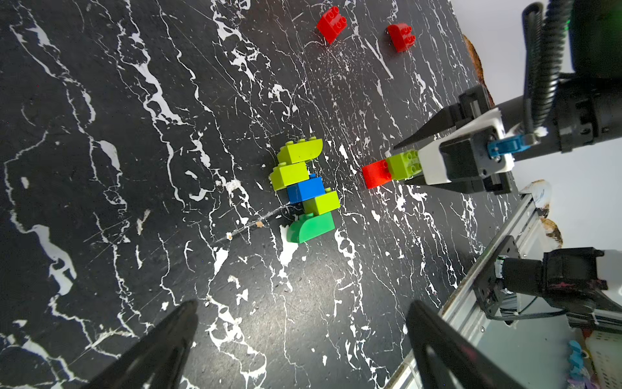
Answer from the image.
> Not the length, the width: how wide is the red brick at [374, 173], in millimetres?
35 mm, roughly.
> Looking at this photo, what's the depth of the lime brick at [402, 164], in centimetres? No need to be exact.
Around 28 cm.
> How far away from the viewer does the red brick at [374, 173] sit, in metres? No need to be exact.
Roughly 0.30 m from the viewpoint.
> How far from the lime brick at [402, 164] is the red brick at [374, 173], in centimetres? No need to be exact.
Looks like 4 cm.
